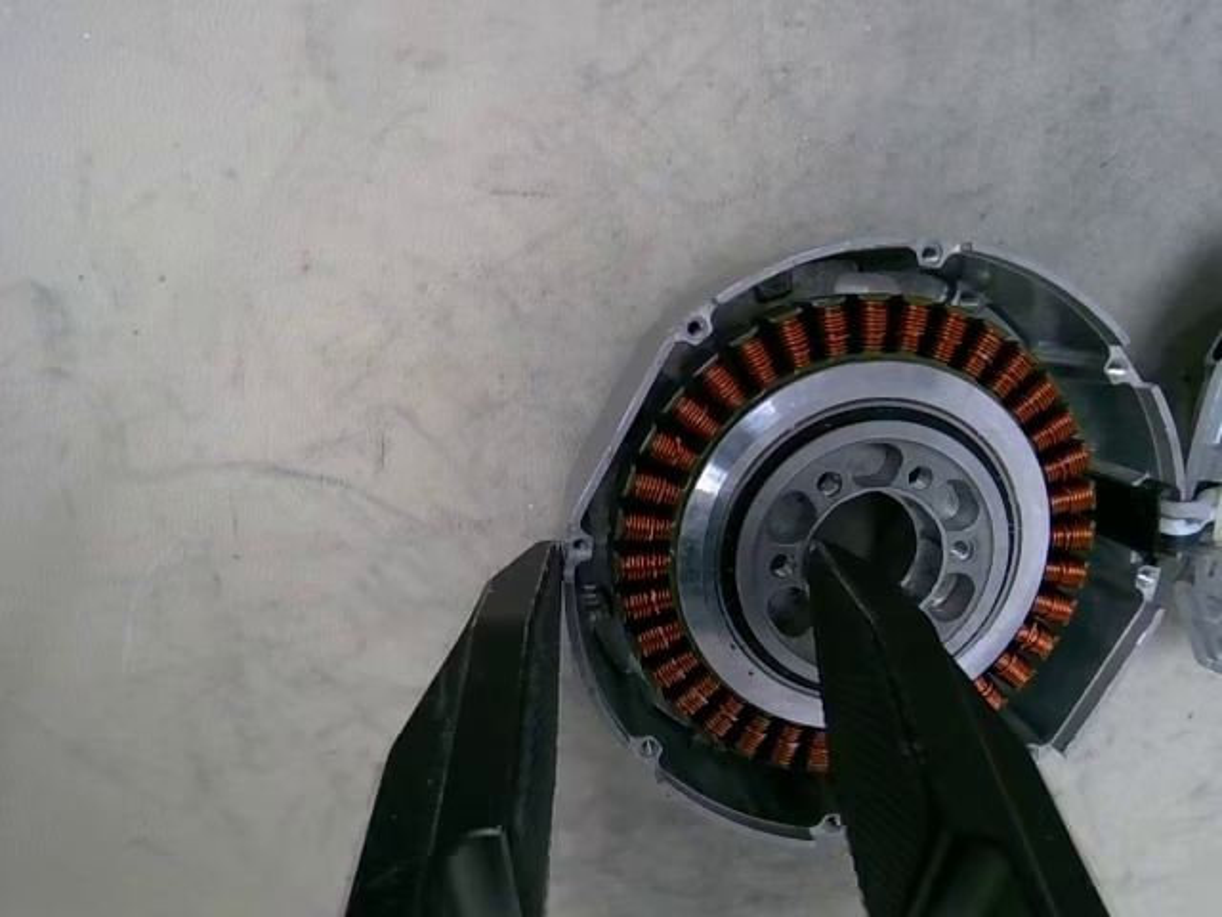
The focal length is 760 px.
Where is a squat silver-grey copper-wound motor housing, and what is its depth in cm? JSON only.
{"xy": [919, 405], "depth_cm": 9.7}
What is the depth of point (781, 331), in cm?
9.5
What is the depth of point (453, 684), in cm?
7.1
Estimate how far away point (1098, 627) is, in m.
0.118
